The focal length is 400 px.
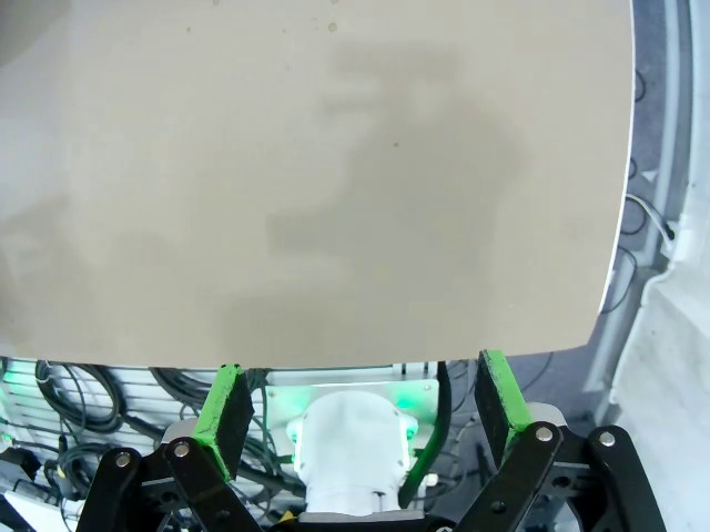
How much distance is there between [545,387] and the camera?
5.113 feet

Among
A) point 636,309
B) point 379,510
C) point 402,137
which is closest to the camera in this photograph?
point 402,137

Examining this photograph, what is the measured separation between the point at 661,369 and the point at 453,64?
145.9cm

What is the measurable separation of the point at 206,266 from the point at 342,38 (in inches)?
7.56

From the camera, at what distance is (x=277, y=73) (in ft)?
0.770

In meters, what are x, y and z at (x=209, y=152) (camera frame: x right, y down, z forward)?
(-0.102, -0.086, 0.257)

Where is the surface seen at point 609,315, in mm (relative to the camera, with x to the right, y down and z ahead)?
(1014, 155, 1386)

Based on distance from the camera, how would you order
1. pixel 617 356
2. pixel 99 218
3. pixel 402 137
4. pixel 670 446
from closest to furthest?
1. pixel 402 137
2. pixel 99 218
3. pixel 670 446
4. pixel 617 356

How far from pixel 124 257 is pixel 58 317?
121 mm

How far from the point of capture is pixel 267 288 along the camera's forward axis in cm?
30.5

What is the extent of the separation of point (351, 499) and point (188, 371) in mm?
288

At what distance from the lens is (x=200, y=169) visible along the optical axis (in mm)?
262

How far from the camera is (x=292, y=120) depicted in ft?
0.816

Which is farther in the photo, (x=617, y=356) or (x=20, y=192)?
(x=617, y=356)

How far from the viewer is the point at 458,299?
31.0 cm

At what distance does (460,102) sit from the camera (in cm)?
24.4

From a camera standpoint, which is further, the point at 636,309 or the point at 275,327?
the point at 636,309

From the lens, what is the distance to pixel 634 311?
1.327 m

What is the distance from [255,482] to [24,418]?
20.66 inches

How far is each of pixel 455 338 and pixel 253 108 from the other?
9.32 inches

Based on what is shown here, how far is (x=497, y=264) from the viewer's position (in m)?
0.297

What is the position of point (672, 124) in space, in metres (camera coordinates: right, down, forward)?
(1.131, -0.544, 1.039)
